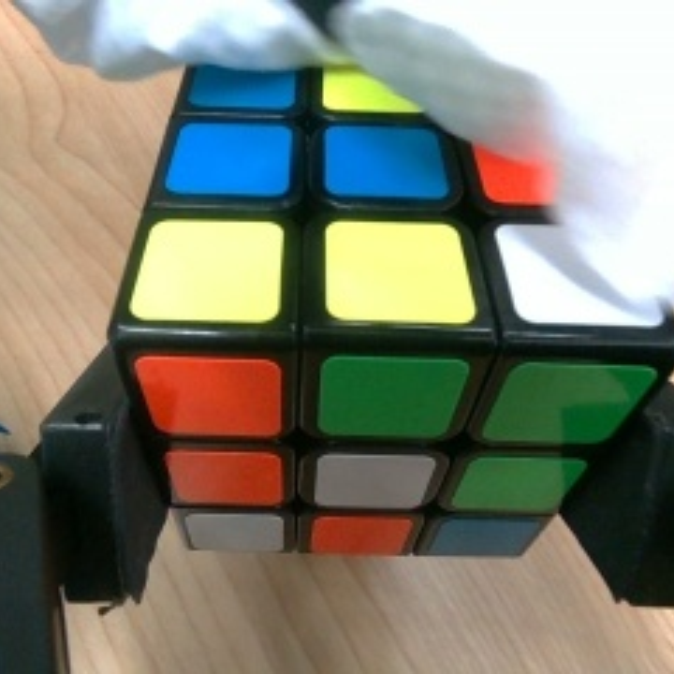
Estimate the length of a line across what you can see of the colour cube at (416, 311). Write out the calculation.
True size ≈ 5.1 cm
Endpoints: (116, 311), (669, 311)
Size in the image = 669 - 116 = 553 px
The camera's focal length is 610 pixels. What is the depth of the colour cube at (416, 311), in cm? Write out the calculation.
Depth = focal length * true size / size in the image = 610 * 5.1 / 553 = 5.6 cm
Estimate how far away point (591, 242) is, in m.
0.061
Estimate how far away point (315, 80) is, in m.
0.078
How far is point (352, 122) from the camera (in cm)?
7.3
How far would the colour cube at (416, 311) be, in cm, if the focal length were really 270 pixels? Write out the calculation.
Depth = focal length * true size / size in the image = 270 * 5.1 / 553 = 2.5 cm
